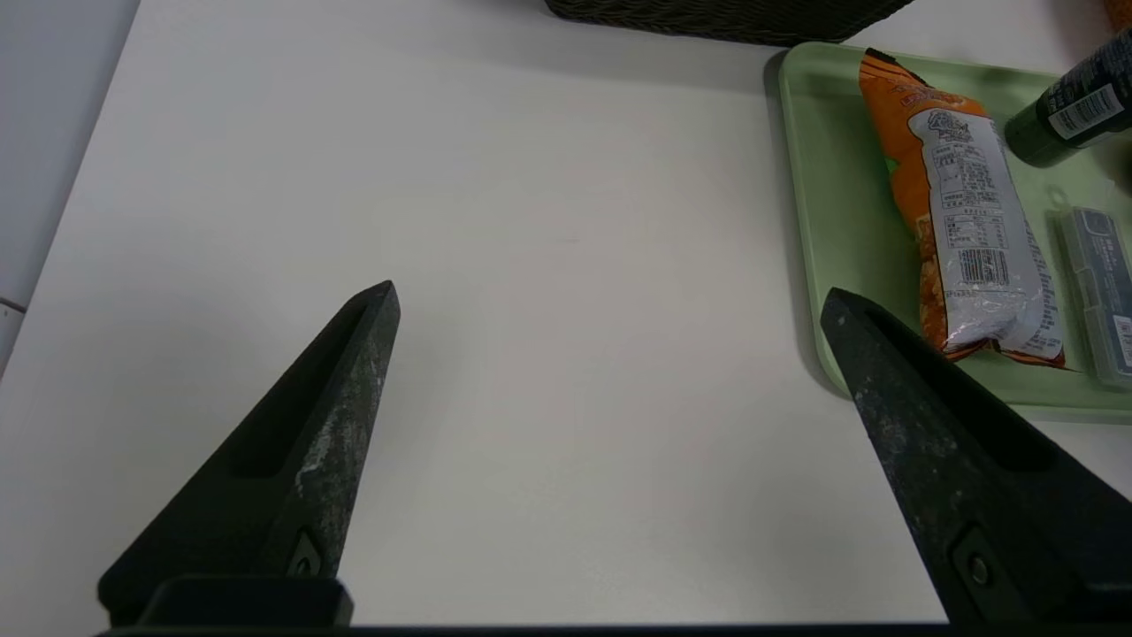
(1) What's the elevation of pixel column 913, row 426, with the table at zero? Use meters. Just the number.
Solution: 0.214
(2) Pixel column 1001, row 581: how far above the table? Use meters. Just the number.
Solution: 0.227
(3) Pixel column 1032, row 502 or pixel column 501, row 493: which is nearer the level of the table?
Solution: pixel column 501, row 493
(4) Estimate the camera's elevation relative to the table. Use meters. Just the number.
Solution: 0.300
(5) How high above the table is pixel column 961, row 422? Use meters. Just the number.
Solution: 0.222
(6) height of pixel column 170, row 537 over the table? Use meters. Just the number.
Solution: 0.222
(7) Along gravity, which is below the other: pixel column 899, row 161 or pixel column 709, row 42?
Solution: pixel column 709, row 42
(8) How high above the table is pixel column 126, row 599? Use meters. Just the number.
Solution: 0.226
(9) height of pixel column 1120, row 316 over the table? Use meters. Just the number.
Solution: 0.016
